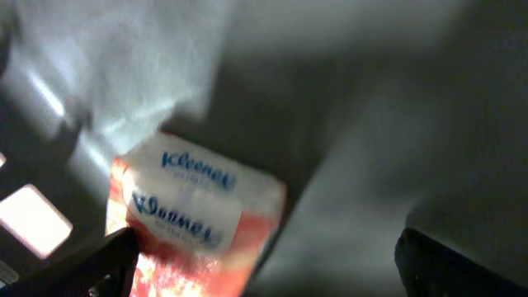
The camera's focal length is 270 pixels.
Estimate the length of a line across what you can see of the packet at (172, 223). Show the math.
Actual span ≈ 5.3 cm
Edge pixels: (109, 197), (257, 259)
Span in pixels = √((257 - 109)² + (259 - 197)²) = 160 px
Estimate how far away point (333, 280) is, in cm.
11.5
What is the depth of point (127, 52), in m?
0.089
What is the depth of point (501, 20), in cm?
6.4
